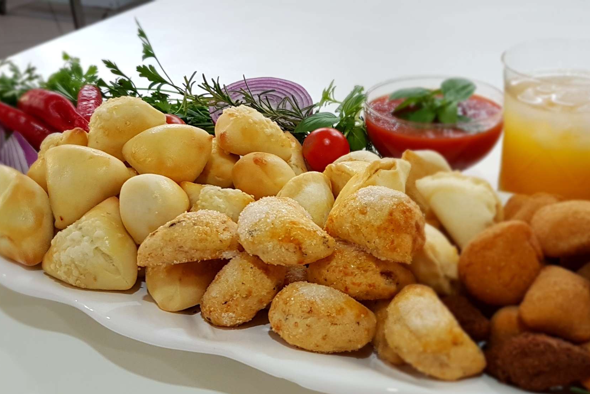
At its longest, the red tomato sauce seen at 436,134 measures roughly 90 millimetres.
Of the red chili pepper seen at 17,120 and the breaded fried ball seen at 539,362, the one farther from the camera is the red chili pepper.
